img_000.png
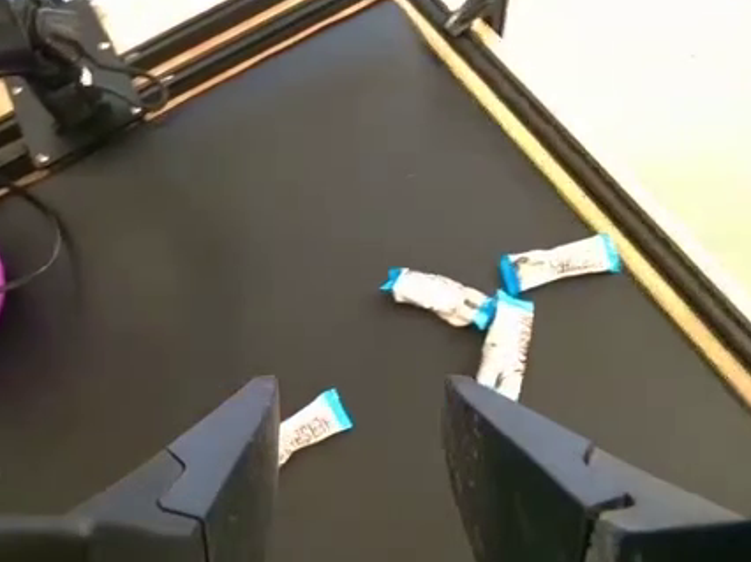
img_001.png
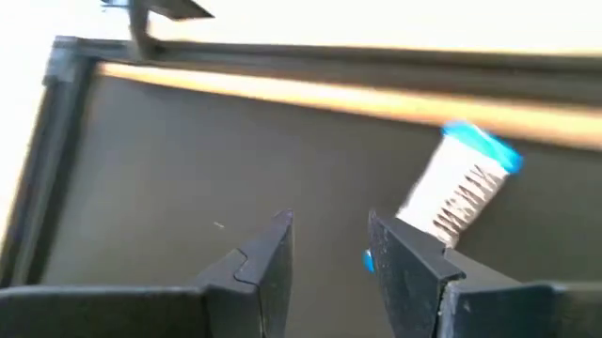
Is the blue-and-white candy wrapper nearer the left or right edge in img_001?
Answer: right
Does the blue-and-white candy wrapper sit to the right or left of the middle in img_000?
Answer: right
